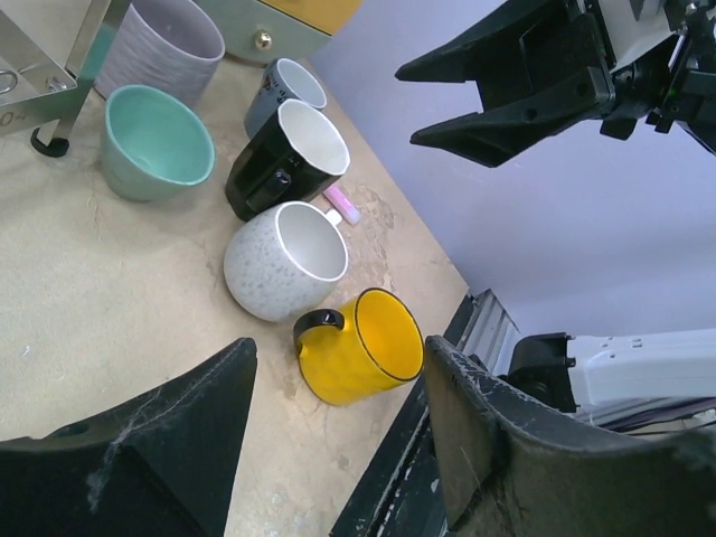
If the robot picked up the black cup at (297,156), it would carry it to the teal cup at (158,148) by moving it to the left in the frame.
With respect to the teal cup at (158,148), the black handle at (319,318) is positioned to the right in the frame.
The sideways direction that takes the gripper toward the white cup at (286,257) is left.
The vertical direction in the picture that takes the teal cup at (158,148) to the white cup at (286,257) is down.
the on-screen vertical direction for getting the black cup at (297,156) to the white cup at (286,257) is down
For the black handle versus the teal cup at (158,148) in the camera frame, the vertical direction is down.
